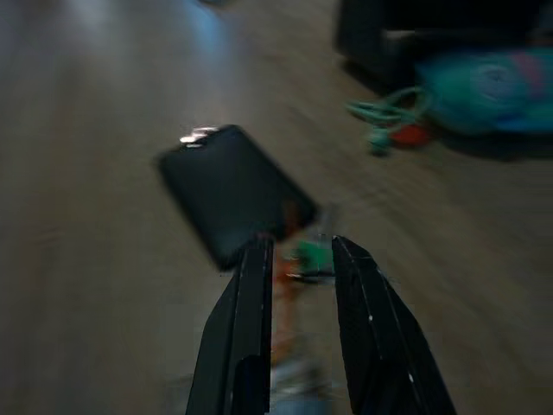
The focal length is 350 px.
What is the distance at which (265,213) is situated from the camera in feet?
0.65

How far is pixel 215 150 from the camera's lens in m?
0.24

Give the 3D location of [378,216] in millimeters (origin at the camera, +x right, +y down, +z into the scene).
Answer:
(55, 4, 194)

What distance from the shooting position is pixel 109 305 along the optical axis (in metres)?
0.17

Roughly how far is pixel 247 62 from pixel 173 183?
166 millimetres

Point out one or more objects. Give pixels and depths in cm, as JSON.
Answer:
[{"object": "black phone", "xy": [229, 193], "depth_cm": 21.2}, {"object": "keys", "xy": [304, 258], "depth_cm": 18.0}]

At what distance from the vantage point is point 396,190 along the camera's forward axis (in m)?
0.20

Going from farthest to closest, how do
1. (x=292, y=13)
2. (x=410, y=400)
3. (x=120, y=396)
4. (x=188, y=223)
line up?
(x=292, y=13) > (x=188, y=223) > (x=120, y=396) > (x=410, y=400)

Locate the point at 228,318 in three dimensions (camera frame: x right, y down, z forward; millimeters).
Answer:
(-11, 23, 75)

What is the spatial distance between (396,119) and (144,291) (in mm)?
189

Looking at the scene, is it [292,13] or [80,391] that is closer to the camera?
[80,391]

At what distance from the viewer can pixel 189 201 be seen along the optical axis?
0.21 metres

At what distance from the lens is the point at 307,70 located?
0.31 meters

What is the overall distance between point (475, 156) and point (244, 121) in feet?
0.52

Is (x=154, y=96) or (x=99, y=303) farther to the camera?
(x=154, y=96)

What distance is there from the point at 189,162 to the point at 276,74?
0.13m

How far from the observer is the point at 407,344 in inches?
2.74

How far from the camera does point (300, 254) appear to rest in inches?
7.14
